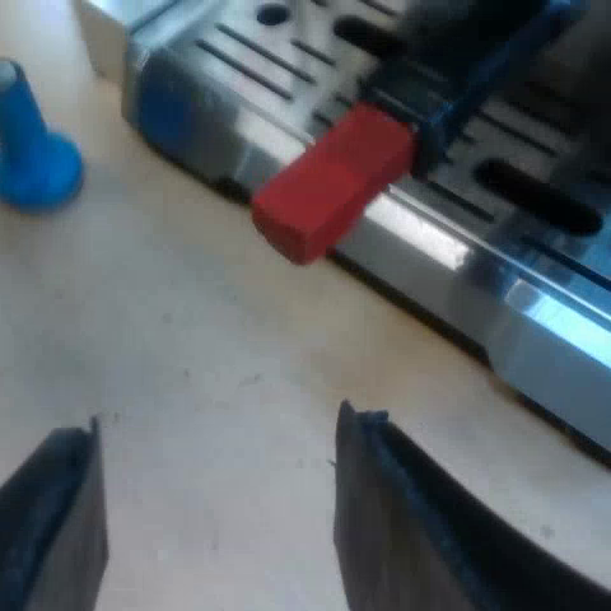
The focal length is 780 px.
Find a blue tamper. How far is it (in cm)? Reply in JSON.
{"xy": [26, 147], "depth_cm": 40.1}
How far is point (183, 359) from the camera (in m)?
0.355
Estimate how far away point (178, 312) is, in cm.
37.0
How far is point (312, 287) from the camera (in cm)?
37.0
